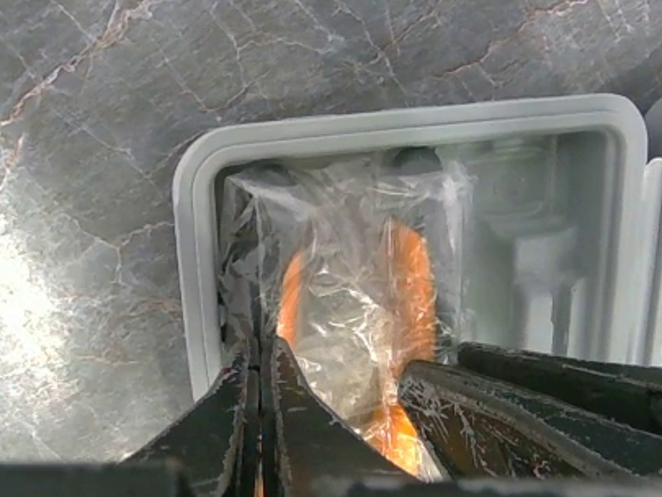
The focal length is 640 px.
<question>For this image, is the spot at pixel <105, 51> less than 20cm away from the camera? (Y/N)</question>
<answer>Y</answer>
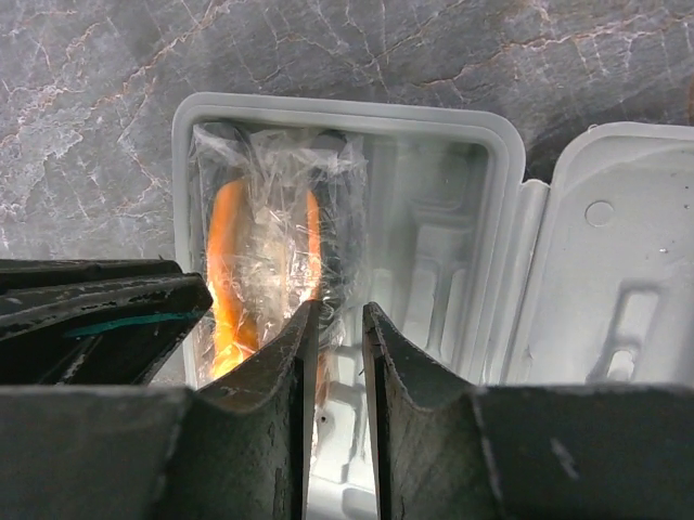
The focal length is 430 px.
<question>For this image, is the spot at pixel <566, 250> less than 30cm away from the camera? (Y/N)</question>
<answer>Y</answer>
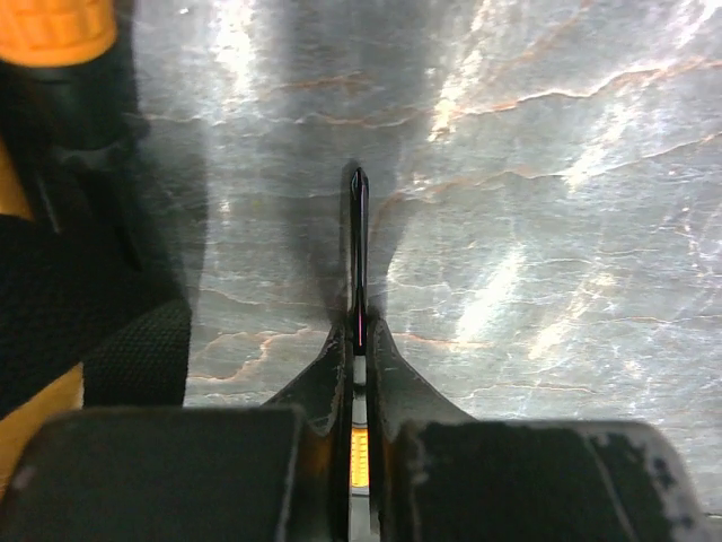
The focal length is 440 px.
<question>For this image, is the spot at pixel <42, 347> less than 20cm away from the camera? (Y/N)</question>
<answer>Y</answer>
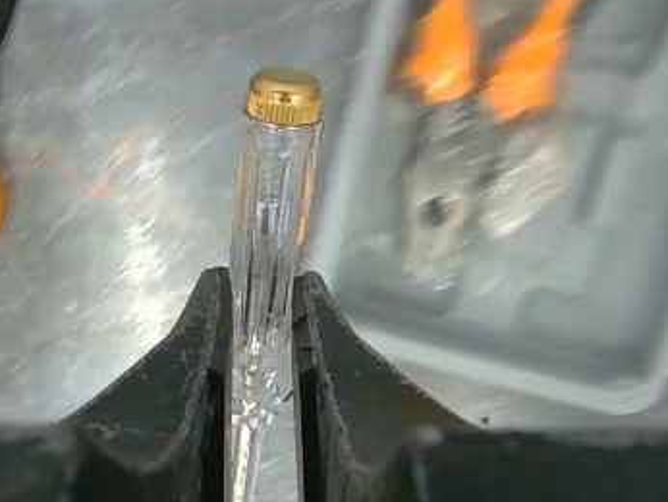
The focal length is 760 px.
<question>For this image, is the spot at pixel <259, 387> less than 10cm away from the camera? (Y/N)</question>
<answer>N</answer>
